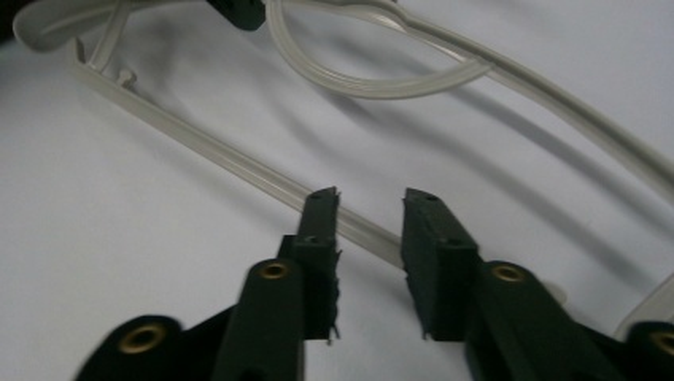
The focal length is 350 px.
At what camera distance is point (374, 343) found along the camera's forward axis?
138 mm

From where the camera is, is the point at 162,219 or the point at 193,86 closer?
the point at 162,219

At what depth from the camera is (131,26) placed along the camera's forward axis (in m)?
0.276

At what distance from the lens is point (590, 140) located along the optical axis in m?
0.169

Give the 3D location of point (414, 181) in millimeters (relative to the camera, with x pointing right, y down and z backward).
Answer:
(39, -4, -172)

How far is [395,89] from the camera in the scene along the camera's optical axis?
0.655ft

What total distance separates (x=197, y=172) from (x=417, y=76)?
0.454ft

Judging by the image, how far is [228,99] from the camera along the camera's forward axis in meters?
0.219

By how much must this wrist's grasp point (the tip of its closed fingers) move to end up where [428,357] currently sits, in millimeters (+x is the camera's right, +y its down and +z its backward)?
(27, 58, -20)

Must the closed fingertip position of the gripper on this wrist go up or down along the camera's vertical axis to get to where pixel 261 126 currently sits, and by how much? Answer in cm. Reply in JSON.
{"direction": "up", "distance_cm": 4.4}

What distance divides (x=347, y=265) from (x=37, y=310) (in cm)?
15.1

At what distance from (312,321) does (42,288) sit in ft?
0.565

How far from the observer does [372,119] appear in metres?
0.195

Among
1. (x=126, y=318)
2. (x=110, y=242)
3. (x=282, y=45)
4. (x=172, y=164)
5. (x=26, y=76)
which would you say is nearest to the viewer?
(x=126, y=318)

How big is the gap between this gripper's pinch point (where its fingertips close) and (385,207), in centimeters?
5.7

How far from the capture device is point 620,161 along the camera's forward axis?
0.529ft

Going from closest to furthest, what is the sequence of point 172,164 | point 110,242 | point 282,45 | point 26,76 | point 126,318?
point 126,318, point 110,242, point 172,164, point 282,45, point 26,76

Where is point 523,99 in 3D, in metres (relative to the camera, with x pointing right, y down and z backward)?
(0.102, -0.050, -0.188)

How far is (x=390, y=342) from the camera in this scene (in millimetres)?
137

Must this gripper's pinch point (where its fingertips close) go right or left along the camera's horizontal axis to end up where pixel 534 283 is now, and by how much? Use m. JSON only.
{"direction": "right", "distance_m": 0.029}

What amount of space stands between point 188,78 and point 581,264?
24.6 cm

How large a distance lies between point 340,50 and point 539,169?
140mm

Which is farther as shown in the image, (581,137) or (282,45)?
(282,45)

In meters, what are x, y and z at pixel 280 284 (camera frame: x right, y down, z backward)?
(-0.010, 0.018, -0.065)

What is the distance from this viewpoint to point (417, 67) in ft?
0.690

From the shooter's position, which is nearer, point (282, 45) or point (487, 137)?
point (487, 137)
